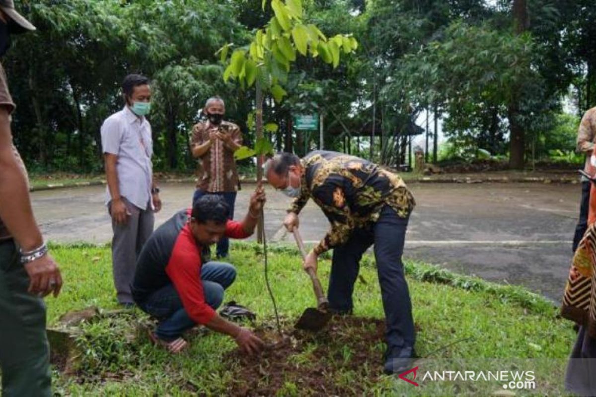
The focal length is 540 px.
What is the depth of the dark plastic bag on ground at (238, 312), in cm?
400.4
